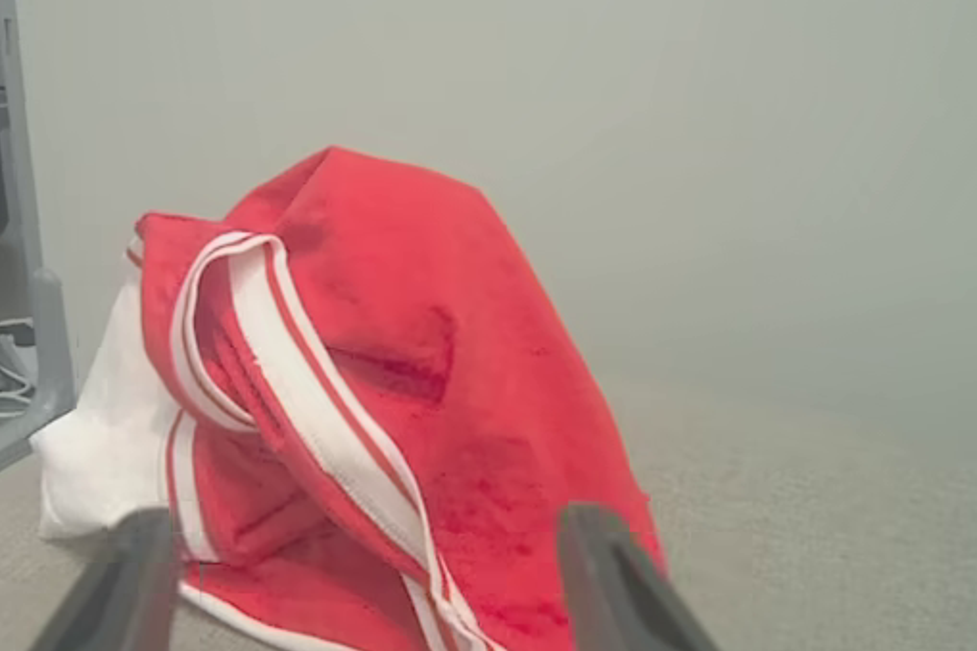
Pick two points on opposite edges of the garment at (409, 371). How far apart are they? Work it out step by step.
Real size ≈ 15.8 cm
Edges: (279, 650), (488, 204)
Apparent size = √((488 − 279)² + (650 − 204)²) = 493 px
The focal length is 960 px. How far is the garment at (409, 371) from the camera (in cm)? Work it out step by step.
Distance = focal length × real size / apparent size = 960 × 15.8 / 493 = 30.8 cm
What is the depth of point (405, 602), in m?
0.293
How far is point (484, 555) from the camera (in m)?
0.280
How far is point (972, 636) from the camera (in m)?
0.301
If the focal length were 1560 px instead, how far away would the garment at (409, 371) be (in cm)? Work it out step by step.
Distance = focal length × real size / apparent size = 1560 × 15.8 / 493 = 50.0 cm
